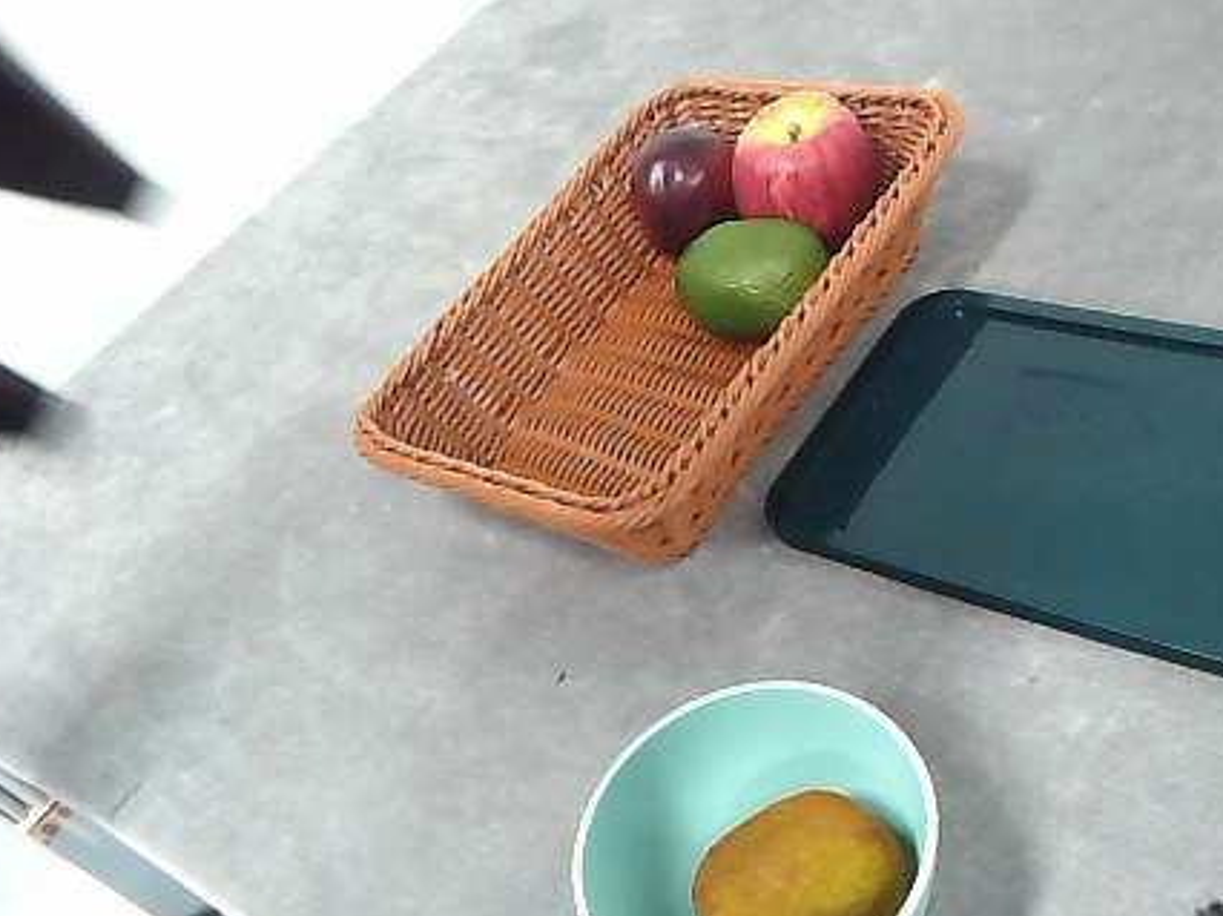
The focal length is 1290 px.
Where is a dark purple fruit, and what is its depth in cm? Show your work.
Pixel: (681, 179)
Opposite edges: (633, 194), (731, 189)
Apparent size = √((731 − 633)² + (194 − 189)²) = 98 px
Actual size ≈ 5.1 cm
Distance from the camera = focal length × actual size ÷ apparent size = 1290 × 5.1 ÷ 98 = 67.1 cm
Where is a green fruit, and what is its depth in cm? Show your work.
Pixel: (747, 274)
Opposite edges: (700, 327), (786, 219)
Apparent size = √((786 − 700)² + (327 − 219)²) = 138 px
Actual size ≈ 6.2 cm
Distance from the camera = focal length × actual size ÷ apparent size = 1290 × 6.2 ÷ 138 = 58.0 cm
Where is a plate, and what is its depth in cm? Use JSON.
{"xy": [1149, 480], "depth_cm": 51.5}
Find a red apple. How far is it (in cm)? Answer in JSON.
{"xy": [805, 153], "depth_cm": 60.0}
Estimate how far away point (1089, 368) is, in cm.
56.1
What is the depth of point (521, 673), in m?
0.561
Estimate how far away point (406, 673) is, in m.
0.581
